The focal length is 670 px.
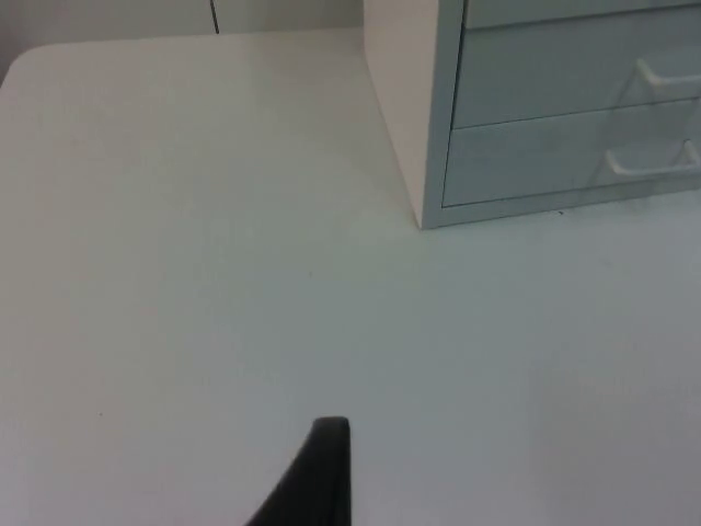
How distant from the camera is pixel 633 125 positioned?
49.6 cm

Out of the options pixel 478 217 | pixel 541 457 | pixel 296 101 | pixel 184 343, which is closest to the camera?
pixel 541 457

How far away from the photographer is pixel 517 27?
41.2 centimetres

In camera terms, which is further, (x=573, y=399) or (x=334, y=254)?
(x=334, y=254)

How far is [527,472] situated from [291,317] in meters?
0.19

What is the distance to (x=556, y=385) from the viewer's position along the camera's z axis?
1.476 ft

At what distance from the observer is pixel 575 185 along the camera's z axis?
53.8 centimetres

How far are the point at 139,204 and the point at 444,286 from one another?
0.27m

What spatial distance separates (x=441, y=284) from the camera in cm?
50.8

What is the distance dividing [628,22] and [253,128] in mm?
338

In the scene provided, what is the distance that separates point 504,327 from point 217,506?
0.748ft

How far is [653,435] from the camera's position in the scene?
1.398 ft

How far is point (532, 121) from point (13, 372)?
0.40 m

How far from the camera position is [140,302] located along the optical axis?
49.9 centimetres

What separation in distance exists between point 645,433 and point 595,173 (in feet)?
0.68

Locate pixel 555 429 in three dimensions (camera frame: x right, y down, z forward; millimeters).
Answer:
(128, 98, 429)

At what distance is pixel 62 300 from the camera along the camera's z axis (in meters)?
0.50

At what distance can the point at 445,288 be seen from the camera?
50.5 centimetres

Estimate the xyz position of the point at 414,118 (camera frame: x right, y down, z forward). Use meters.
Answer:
(0.045, -0.117, 0.502)

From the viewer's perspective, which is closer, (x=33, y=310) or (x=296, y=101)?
(x=33, y=310)

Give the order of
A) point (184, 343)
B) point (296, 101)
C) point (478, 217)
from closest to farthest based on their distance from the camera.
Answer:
point (184, 343), point (478, 217), point (296, 101)

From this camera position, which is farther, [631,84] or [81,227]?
[81,227]

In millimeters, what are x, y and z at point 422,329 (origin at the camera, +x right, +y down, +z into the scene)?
(48, 39, 481)
